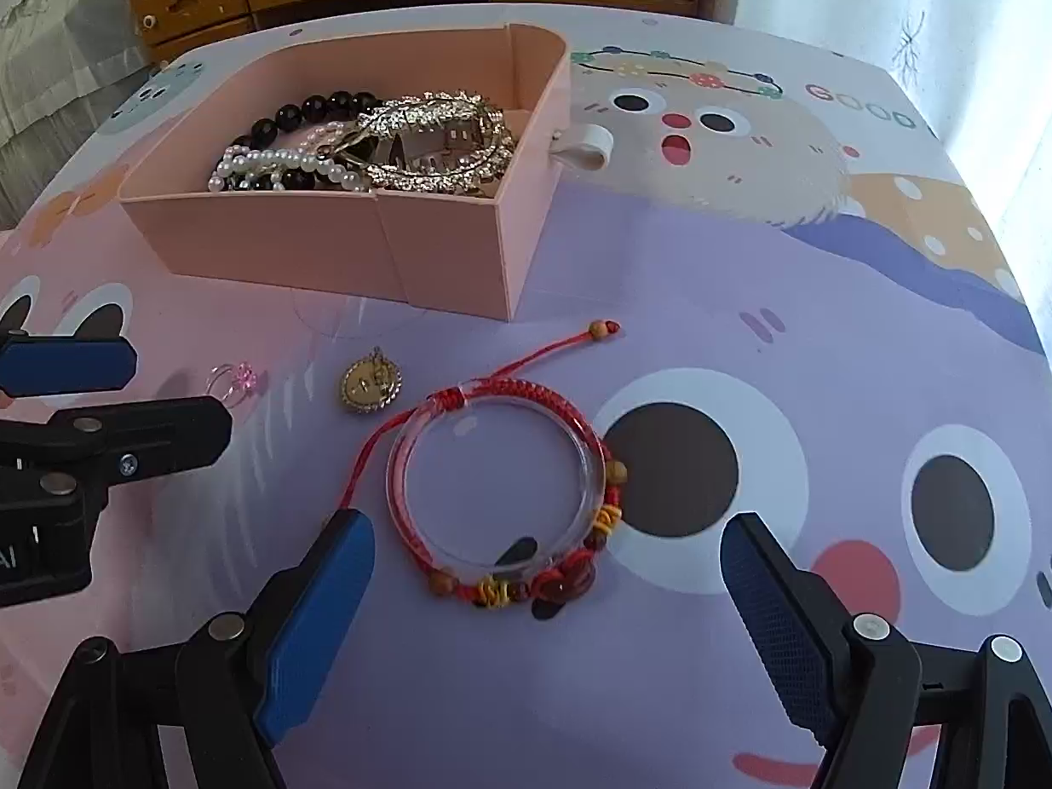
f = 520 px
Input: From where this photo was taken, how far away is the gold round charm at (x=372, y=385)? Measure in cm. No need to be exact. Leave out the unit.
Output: 15
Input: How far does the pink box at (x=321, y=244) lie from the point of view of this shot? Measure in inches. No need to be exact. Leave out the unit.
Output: 6
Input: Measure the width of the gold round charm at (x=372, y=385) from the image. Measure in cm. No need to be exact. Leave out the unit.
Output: 2
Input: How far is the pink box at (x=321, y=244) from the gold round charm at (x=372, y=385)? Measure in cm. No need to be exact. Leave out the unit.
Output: 5
